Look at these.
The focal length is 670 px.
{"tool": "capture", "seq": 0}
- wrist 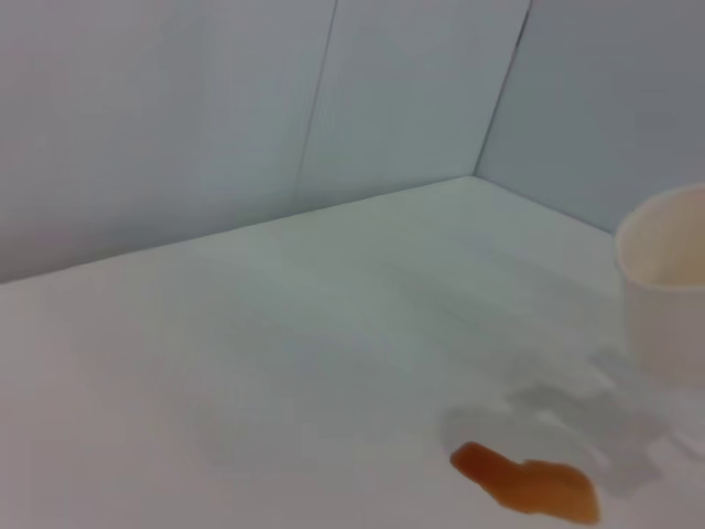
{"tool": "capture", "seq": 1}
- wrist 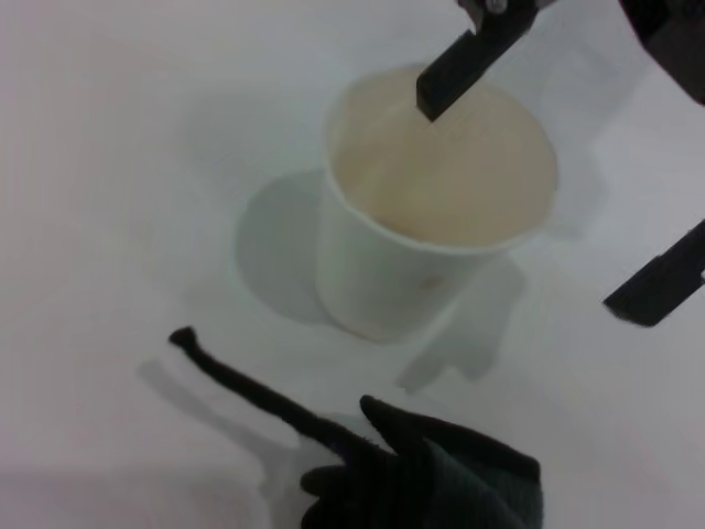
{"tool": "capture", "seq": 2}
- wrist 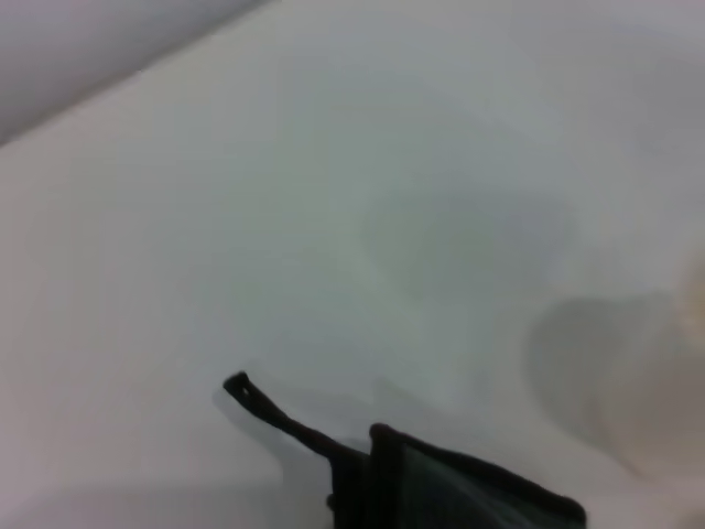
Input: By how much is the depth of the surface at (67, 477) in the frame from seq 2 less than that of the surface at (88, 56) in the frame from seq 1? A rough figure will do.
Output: 63 mm
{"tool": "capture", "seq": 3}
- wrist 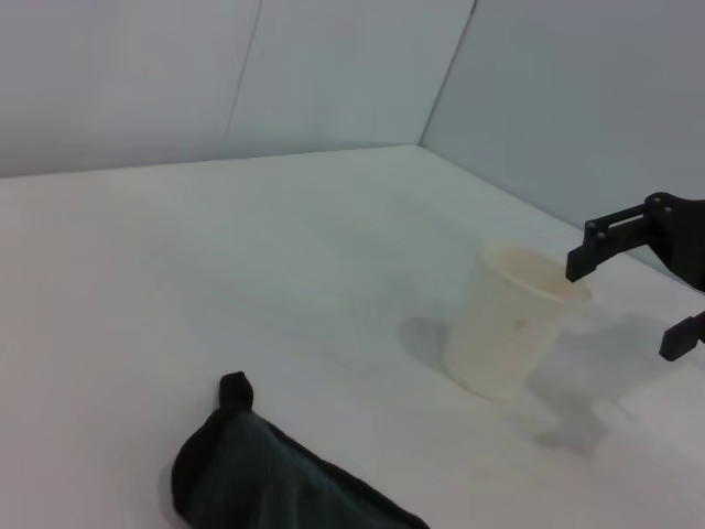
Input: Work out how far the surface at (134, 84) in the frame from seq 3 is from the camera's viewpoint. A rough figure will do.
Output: 500 mm
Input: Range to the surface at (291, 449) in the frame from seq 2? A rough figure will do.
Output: 241 mm
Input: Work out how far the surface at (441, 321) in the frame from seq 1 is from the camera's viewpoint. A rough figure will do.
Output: 259 mm
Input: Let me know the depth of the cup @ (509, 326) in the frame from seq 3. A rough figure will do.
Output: 381 mm
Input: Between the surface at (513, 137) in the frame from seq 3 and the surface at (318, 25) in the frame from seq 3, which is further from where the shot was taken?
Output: The surface at (513, 137) in the frame from seq 3
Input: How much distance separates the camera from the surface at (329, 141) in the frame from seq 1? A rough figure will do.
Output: 193 mm
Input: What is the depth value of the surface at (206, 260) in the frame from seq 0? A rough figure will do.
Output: 505 mm
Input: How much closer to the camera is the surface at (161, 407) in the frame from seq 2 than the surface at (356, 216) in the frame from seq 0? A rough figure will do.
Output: 436 mm
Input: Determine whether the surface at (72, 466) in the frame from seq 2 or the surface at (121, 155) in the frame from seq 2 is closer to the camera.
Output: The surface at (72, 466) in the frame from seq 2
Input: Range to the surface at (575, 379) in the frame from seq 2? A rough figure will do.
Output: 273 mm
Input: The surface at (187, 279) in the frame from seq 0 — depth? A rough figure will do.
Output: 473 mm
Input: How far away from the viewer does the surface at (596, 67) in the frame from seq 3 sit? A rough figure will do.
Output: 785 mm
